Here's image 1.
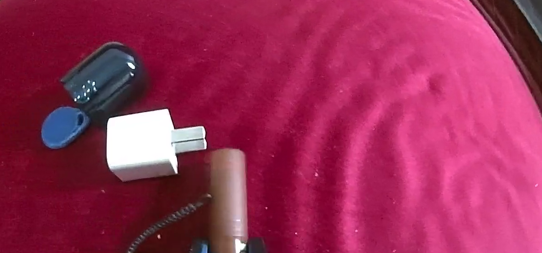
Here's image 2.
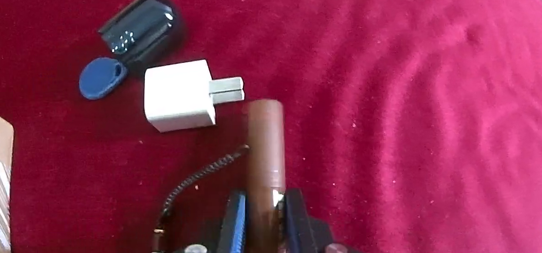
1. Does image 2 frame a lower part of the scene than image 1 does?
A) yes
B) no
A)
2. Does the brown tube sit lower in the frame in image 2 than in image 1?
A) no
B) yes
A)
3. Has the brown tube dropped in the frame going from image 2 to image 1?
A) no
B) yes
B)
